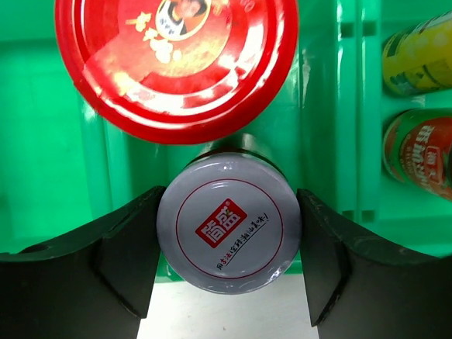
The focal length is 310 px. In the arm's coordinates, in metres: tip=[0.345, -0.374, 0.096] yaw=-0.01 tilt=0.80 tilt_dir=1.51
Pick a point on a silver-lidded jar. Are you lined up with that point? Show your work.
Silver-lidded jar: at (229, 230)
Where the gripper would land if lowered vertically: (231, 193)
Gap right in the picture ~ 0.000 m
Gap up in the picture ~ -0.008 m
Picture right, in the arm's axes = (cos(yaw), sin(yaw)) = (cos(-0.01), sin(-0.01)) = (1.000, -0.010)
Picture up, in the arm's axes = (-sin(yaw), cos(yaw)) = (0.010, 1.000)
Move = gap right * picture right + gap up * picture up = 0.000 * (1.000, -0.010) + (-0.008) * (0.010, 1.000) = (0.000, -0.008) m
Target = tip + move = (0.345, -0.374) + (0.000, -0.008) = (0.345, -0.382) m
Length of the move = sqrt(0.000**2 + (-0.008)**2) = 0.008 m
Lined up (within 0.02 m)? 0.008 < 0.02, so yes
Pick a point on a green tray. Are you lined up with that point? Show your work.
Green tray: at (47, 164)
Where the gripper would land if lowered vertically: (231, 193)
Gap right in the picture ~ -0.134 m
Gap up in the picture ~ 0.007 m
Picture right, in the arm's axes = (cos(yaw), sin(yaw)) = (cos(-0.01), sin(-0.01)) = (1.000, -0.010)
Picture up, in the arm's axes = (-sin(yaw), cos(yaw)) = (0.010, 1.000)
Move = gap right * picture right + gap up * picture up = -0.134 * (1.000, -0.010) + 0.007 * (0.010, 1.000) = (-0.134, 0.008) m
Target = tip + move = (0.345, -0.374) + (-0.134, 0.008) = (0.211, -0.366) m
Length of the move = sqrt((-0.134)**2 + 0.008**2) = 0.134 m
Lined up (within 0.02 m)? 0.134 >= 0.02, so no
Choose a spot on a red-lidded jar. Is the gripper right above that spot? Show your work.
Red-lidded jar: at (177, 49)
Where the gripper would land if lowered vertically: (231, 193)
Gap right in the picture ~ -0.015 m
Gap up in the picture ~ 0.053 m
Picture right, in the arm's axes = (cos(yaw), sin(yaw)) = (cos(-0.01), sin(-0.01)) = (1.000, -0.010)
Picture up, in the arm's axes = (-sin(yaw), cos(yaw)) = (0.010, 1.000)
Move = gap right * picture right + gap up * picture up = -0.015 * (1.000, -0.010) + 0.053 * (0.010, 1.000) = (-0.014, 0.053) m
Target = tip + move = (0.345, -0.374) + (-0.014, 0.053) = (0.331, -0.321) m
Length of the move = sqrt((-0.014)**2 + 0.053**2) = 0.055 m
Lined up (within 0.02 m)? 0.055 >= 0.02, so no
